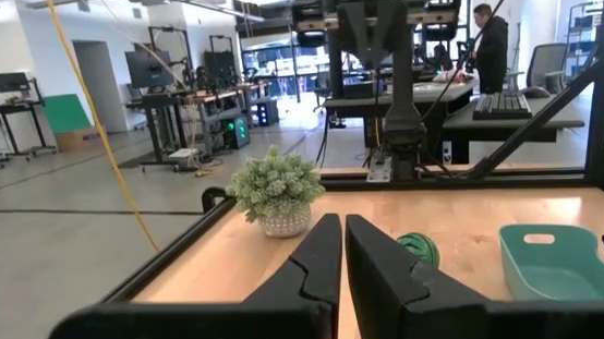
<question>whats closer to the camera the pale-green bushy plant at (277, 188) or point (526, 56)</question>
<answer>pale-green bushy plant at (277, 188)</answer>
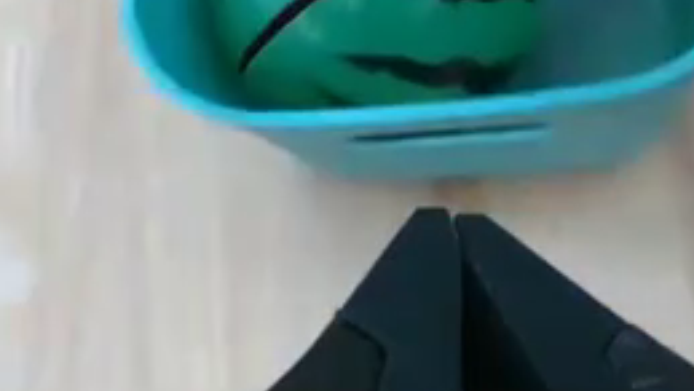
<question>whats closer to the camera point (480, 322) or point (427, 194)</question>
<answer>point (480, 322)</answer>
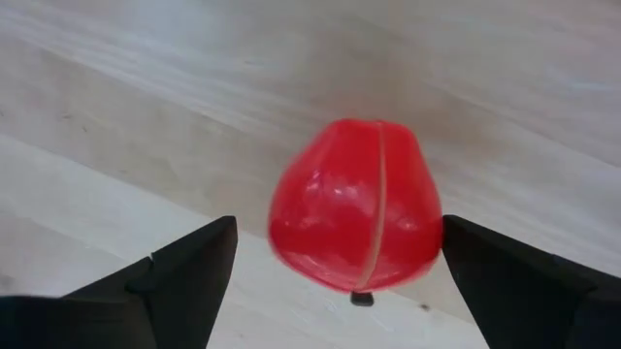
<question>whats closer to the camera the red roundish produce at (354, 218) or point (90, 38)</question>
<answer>red roundish produce at (354, 218)</answer>
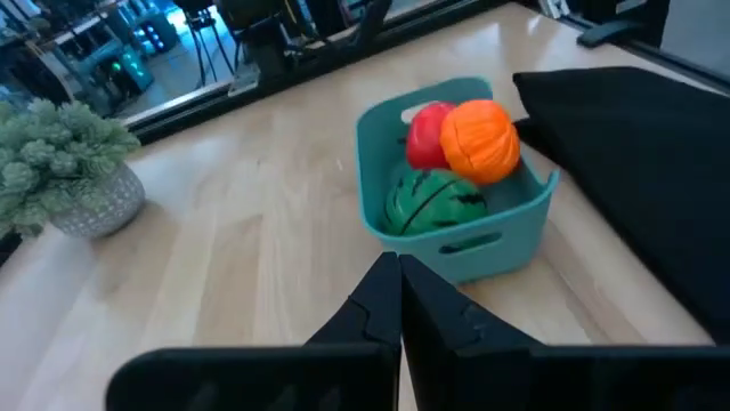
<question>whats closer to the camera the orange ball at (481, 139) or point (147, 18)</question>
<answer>orange ball at (481, 139)</answer>
